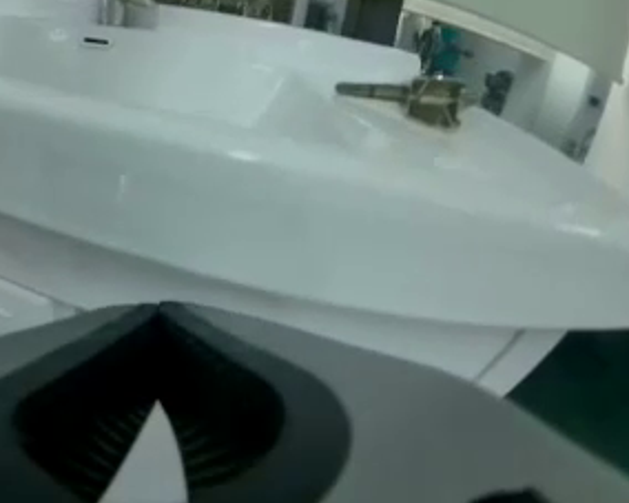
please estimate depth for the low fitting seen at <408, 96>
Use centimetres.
33.2 cm
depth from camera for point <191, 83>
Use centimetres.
38.8 cm
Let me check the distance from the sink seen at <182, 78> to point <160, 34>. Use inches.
3.5 in
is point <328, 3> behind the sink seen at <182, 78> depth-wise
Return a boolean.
true
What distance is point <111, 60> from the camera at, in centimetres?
34.2 cm
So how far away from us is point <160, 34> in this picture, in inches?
14.8 in
